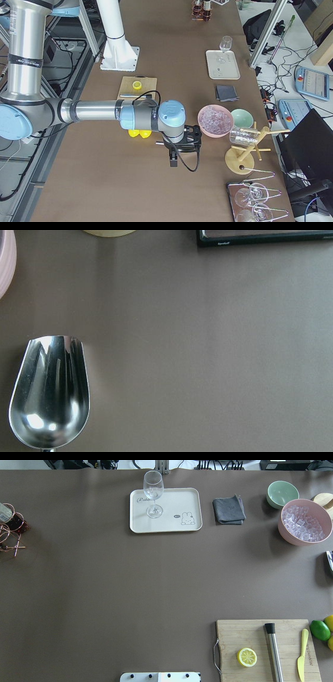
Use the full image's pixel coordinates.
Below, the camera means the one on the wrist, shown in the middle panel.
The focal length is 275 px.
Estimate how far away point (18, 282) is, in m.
0.387
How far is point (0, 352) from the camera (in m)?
0.381
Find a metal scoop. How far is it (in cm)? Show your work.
Position in the image: (50, 394)
Endpoints: (8, 414), (79, 434)
Apparent size = √((79 - 8)² + (434 - 414)²) = 74 px
Actual size ≈ 9.1 cm
Distance from the camera = focal length × actual size / apparent size = 275 × 9.1 / 74 = 33.8 cm
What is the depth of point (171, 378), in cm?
37.9
